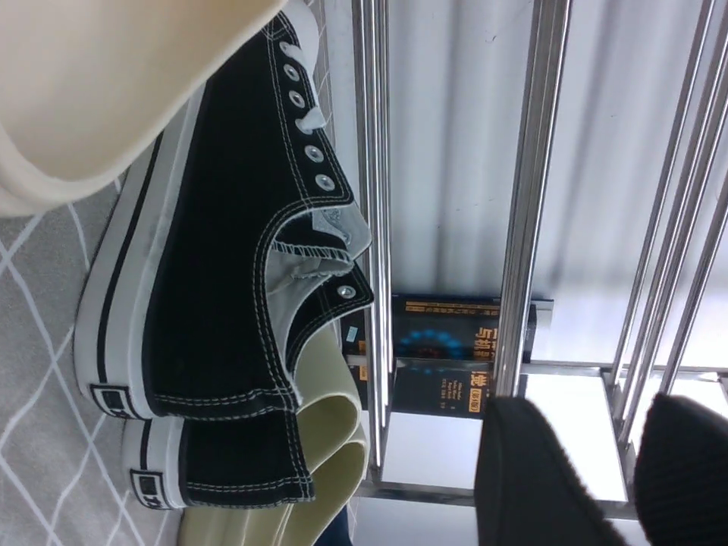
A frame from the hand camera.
in the picture how much farther away the spot at pixel (661, 26) is than the spot at pixel (44, 270)
approximately 443 mm
Depth check: which is nearer the camera, the spot at pixel (175, 341) or the spot at pixel (679, 259)?
the spot at pixel (175, 341)
Range to the spot at pixel (114, 392)?
approximately 254 mm
I'm trying to tell which is farther from the camera, the spot at pixel (688, 49) or the spot at pixel (505, 471).
the spot at pixel (688, 49)
